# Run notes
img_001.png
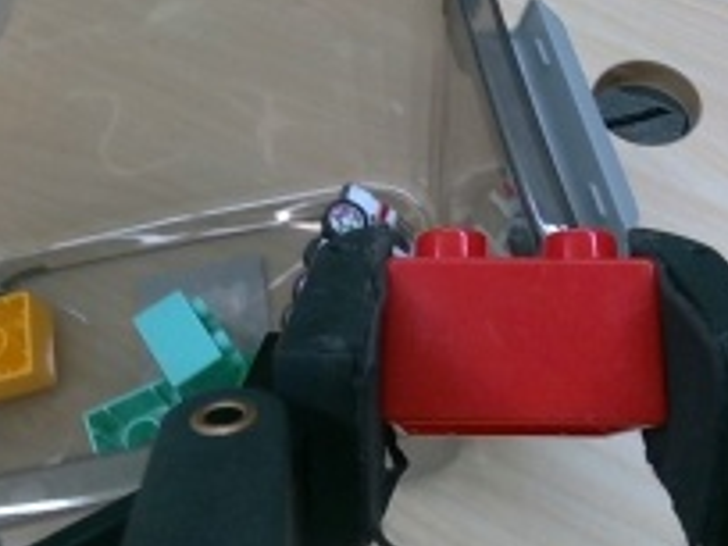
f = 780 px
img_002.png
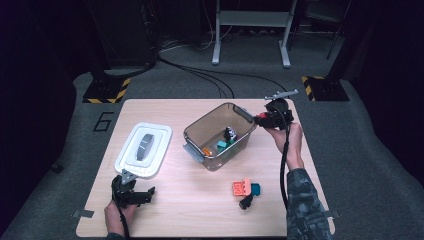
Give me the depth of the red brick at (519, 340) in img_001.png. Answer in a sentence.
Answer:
The red brick at (519, 340) in img_001.png has a depth from the camera of 8.7 centimeters.
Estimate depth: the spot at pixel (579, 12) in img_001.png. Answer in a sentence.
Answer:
The distance between the lens and the spot at pixel (579, 12) in img_001.png is 36.8 centimeters.
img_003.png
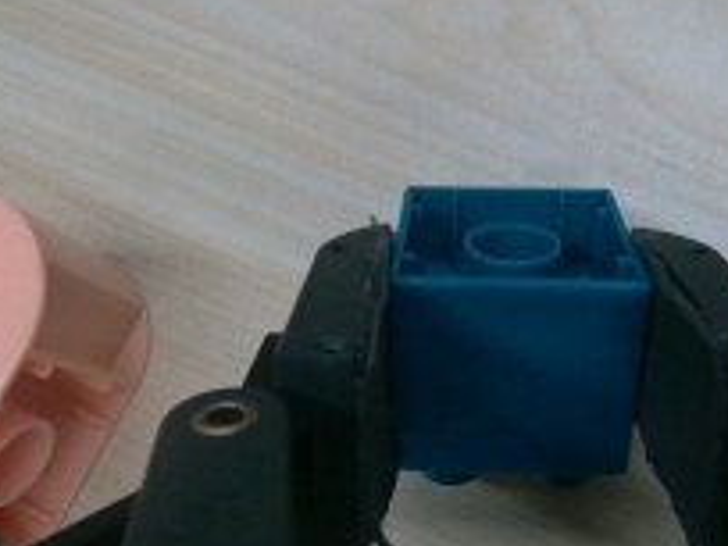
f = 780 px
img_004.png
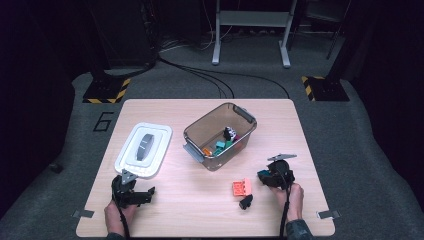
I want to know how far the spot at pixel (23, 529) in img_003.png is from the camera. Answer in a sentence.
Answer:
The depth of the spot at pixel (23, 529) in img_003.png is 12.3 centimeters.
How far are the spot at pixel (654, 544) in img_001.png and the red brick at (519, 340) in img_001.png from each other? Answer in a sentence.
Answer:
The 3D distance between the spot at pixel (654, 544) in img_001.png and the red brick at (519, 340) in img_001.png comes to 20.7 centimeters.
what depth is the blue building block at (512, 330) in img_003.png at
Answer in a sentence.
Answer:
From where the picture was taken, the blue building block at (512, 330) in img_003.png is about 8.4 centimeters away.
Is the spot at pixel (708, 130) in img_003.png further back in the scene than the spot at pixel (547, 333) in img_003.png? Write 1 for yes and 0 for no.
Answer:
1
